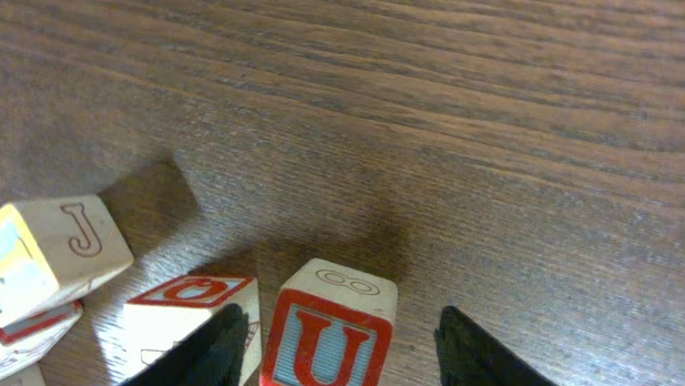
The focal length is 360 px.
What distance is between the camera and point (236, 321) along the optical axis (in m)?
0.087

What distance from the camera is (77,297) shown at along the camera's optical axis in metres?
0.137

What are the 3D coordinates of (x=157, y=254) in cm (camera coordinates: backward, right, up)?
(-13.4, -6.9, -2.3)

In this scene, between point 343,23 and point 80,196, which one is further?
point 80,196

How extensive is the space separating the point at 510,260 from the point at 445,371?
4.2cm

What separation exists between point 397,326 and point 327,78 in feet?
0.280

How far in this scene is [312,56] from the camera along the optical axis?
0.119 meters

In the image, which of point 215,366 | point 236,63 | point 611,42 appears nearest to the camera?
point 215,366

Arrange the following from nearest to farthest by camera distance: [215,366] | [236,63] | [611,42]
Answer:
[215,366] → [611,42] → [236,63]

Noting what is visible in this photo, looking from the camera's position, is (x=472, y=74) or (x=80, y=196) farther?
(x=80, y=196)

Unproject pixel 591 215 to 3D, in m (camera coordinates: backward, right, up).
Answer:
(-0.107, 0.074, -0.007)

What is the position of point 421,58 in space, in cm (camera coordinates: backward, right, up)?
(-11.3, 2.5, 4.2)

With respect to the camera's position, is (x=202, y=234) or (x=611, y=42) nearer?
(x=611, y=42)

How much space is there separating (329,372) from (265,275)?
4.6cm

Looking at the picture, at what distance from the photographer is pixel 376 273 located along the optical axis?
119 millimetres

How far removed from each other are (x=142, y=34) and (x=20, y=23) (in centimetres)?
5.5

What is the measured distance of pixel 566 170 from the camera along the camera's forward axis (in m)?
0.107

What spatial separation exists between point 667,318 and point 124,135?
188 millimetres

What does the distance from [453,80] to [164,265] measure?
0.396ft

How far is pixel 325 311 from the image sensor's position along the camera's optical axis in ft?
0.295

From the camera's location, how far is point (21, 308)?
0.110 m

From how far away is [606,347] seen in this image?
0.355 ft

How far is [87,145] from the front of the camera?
137mm
